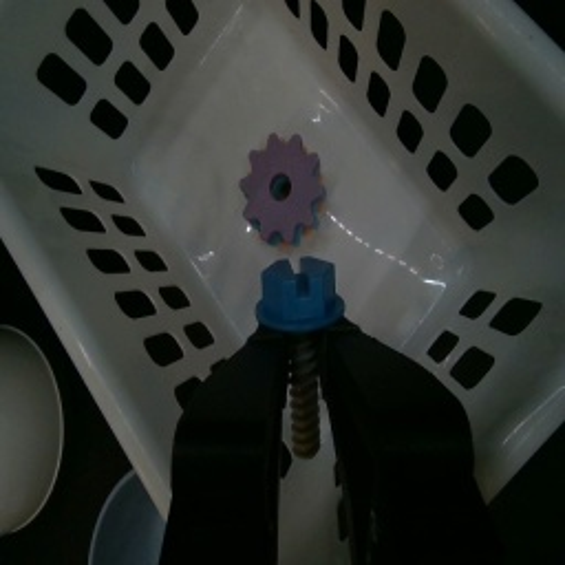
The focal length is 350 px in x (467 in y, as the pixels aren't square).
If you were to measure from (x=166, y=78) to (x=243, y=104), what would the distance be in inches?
2.26

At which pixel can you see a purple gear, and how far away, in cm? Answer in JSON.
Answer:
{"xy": [281, 186], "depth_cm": 23.2}

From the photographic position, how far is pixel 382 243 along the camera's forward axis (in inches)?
8.84

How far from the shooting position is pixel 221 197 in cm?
24.8

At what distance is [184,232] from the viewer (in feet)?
0.83

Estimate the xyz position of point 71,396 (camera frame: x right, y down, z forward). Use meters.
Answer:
(-0.171, 0.070, 0.277)

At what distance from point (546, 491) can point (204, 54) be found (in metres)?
0.32

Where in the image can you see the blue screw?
(294, 296)

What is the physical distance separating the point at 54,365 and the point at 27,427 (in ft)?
0.13

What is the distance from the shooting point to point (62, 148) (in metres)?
0.22

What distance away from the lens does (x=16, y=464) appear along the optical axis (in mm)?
263

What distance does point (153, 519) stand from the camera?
25.1 cm

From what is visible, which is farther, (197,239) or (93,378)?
(197,239)

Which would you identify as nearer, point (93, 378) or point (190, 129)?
point (93, 378)

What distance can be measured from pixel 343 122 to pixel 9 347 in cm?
28.5

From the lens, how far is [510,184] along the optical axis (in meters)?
0.22

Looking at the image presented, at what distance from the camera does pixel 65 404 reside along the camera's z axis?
27.2 centimetres

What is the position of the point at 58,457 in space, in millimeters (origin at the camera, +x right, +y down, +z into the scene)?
(-173, 102, 262)
